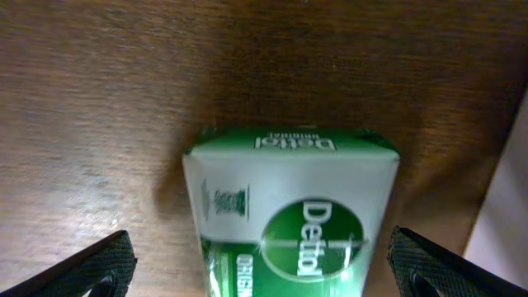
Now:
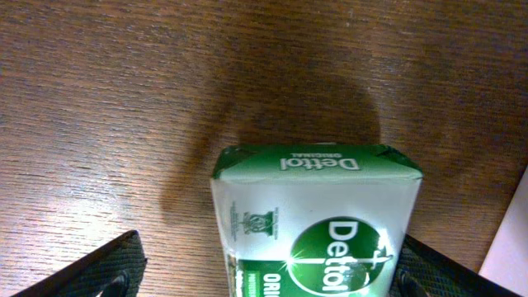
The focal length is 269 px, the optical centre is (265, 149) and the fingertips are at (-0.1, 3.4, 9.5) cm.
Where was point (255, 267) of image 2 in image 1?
[227, 249]
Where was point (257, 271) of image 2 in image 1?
[230, 252]
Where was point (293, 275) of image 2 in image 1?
[266, 258]
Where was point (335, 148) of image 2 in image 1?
[315, 130]
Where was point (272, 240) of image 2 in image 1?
[244, 221]
